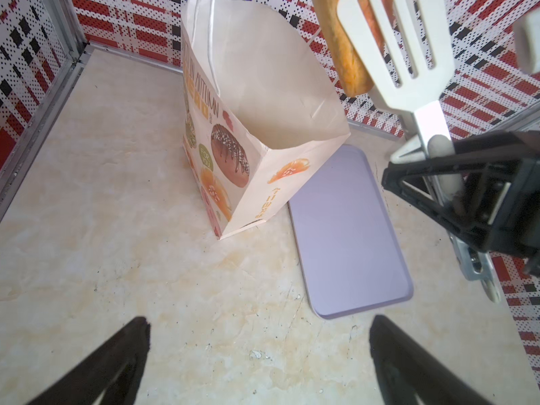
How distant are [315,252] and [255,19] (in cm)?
39.6

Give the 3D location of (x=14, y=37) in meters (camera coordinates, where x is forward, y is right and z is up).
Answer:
(0.371, -0.443, 0.266)

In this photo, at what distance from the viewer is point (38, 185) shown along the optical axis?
361mm

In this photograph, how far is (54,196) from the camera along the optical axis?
36.3cm

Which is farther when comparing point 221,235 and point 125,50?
point 125,50

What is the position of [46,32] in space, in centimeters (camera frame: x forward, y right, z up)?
(43.7, -45.3, 32.1)

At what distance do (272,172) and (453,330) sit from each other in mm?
584

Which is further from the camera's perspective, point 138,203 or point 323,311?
point 323,311

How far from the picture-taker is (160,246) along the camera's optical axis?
15.41 inches

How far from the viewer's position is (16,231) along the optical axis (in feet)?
1.080

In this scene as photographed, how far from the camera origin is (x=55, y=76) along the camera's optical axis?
478mm

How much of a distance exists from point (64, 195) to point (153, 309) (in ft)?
0.771

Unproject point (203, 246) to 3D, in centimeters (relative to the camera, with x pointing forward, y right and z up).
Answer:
(41.6, -12.3, -7.6)

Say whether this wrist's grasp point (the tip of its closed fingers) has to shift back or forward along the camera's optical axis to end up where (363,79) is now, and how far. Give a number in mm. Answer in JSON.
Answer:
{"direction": "forward", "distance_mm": 79}

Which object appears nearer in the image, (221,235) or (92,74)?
(221,235)

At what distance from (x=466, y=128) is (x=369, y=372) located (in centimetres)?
76.0

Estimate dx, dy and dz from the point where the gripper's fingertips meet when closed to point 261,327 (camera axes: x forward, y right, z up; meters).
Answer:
(0.306, -0.010, -0.154)

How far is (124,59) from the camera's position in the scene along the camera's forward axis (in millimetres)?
509

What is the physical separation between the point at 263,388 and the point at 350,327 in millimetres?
197

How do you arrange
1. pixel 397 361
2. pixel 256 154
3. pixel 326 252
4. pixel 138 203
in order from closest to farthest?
pixel 397 361 → pixel 256 154 → pixel 138 203 → pixel 326 252

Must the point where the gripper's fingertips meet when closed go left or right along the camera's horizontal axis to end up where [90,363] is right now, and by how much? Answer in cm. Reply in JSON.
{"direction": "left", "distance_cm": 5.1}

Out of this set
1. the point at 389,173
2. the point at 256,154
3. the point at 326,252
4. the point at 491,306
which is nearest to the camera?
the point at 389,173

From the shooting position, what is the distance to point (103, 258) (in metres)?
0.355

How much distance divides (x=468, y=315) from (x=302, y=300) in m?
0.437

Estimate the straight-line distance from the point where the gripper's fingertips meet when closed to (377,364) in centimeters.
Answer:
4.9

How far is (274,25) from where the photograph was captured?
12.32 inches

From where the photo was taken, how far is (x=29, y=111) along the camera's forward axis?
427 millimetres
